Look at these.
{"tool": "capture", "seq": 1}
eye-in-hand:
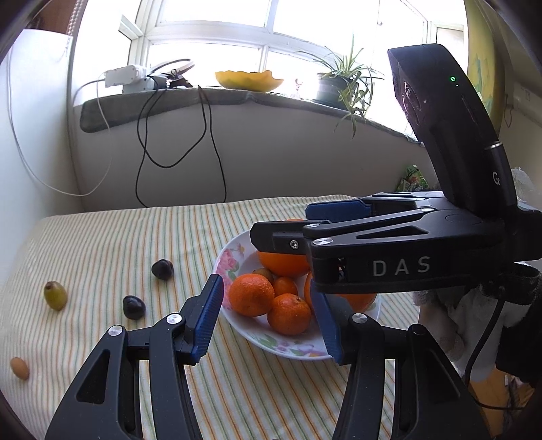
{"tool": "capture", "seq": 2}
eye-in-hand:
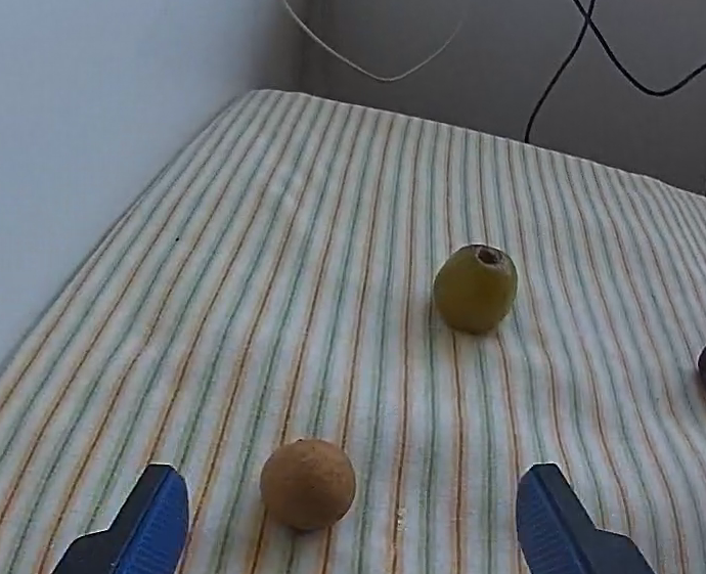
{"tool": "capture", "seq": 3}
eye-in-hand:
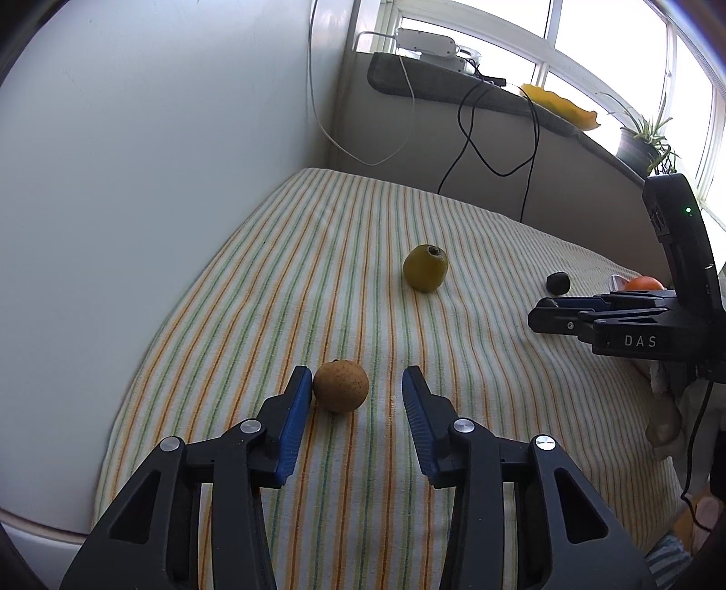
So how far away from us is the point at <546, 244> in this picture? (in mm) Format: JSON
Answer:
{"value_mm": 307}
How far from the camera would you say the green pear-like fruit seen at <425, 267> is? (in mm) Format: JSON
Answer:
{"value_mm": 187}
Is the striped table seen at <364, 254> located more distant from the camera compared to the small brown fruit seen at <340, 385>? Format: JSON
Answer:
{"value": true}
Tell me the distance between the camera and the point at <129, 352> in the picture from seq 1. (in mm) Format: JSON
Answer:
{"value_mm": 58}
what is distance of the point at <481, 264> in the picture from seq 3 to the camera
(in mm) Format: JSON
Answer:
{"value_mm": 239}
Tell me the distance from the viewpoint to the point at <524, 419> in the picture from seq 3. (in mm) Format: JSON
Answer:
{"value_mm": 130}
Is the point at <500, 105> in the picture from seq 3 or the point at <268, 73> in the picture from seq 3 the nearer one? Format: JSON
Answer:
{"value": "point at <268, 73> in the picture from seq 3"}
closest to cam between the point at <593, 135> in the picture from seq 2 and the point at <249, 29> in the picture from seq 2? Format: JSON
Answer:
{"value": "point at <249, 29> in the picture from seq 2"}
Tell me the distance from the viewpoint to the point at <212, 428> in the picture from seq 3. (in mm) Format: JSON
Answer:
{"value_mm": 105}
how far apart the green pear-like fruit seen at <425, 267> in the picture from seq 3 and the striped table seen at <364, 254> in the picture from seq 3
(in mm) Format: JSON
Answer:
{"value_mm": 53}
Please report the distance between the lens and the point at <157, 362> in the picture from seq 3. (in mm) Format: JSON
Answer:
{"value_mm": 120}
